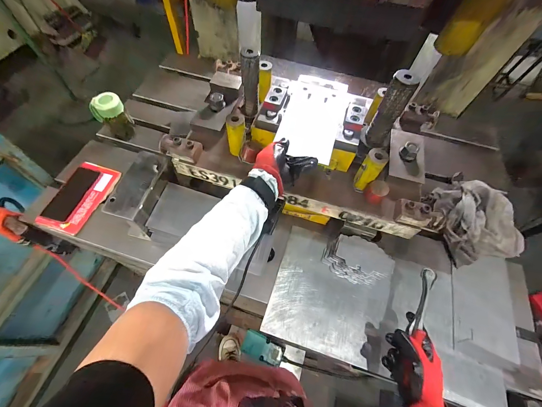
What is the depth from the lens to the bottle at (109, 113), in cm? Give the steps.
Opposite edges: (100, 93), (128, 141)
Physical span across the line of sight ≈ 16.2 cm
Span in pixels = √((128 − 100)² + (141 − 93)²) = 56 px
Focal length ≈ 250 px
Depth = focal length × physical span ÷ span in pixels = 250 × 16.2 ÷ 56 = 72.3 cm
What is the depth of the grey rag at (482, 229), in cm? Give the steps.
Opposite edges: (462, 180), (490, 256)
Physical span across the line of sight ≈ 21.1 cm
Span in pixels = √((490 − 462)² + (256 − 180)²) = 81 px
Depth = focal length × physical span ÷ span in pixels = 250 × 21.1 ÷ 81 = 65.1 cm
